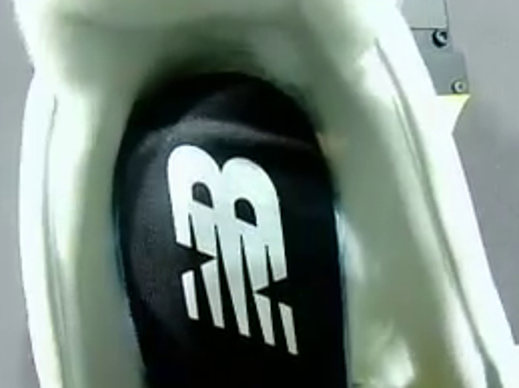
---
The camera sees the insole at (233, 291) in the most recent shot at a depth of 10.9 centimeters.
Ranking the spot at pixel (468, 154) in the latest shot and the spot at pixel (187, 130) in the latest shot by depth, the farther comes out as the spot at pixel (468, 154) in the latest shot.
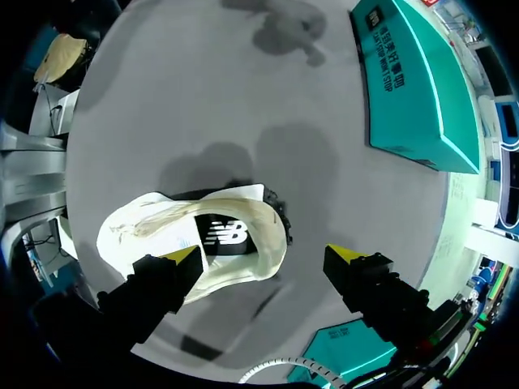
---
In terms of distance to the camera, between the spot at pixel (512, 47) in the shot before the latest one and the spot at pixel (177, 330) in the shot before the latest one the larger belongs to the spot at pixel (512, 47) in the shot before the latest one.
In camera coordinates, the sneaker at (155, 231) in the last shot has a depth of 12.6 centimeters.
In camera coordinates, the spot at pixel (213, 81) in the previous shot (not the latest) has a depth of 10.8 centimeters.
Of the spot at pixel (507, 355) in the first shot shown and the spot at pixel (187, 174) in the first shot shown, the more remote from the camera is the spot at pixel (187, 174) in the first shot shown.
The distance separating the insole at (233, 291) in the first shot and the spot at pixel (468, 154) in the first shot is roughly 10.1 centimeters.
